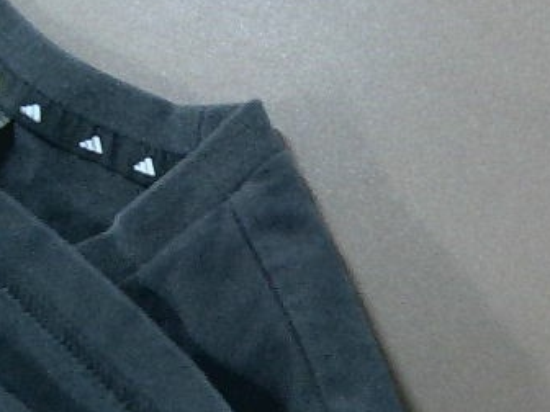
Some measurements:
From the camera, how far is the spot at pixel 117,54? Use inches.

The spot at pixel 117,54 sits about 8.5 inches away.

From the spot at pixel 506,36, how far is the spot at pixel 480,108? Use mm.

Straight line: 19 millimeters.

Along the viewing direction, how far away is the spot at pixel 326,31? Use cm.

It's 20.0 centimeters away.

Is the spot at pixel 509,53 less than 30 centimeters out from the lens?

Yes

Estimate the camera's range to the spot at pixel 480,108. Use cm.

Close to 18.4 centimeters.

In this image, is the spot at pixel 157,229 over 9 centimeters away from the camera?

Yes

